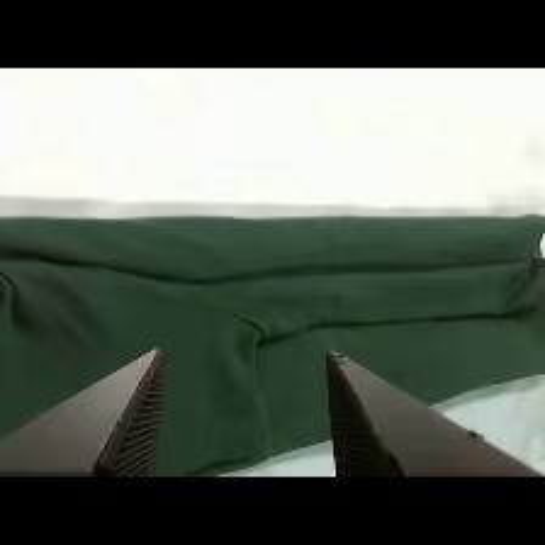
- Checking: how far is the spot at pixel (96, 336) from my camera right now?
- 0.326 meters
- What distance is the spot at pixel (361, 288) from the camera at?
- 0.421 meters
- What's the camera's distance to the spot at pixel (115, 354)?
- 0.329 meters
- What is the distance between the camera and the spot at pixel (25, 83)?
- 0.342 meters
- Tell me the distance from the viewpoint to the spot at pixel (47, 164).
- 0.346 meters
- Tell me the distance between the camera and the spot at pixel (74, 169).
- 0.355 meters
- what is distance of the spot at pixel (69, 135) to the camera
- 0.356 meters
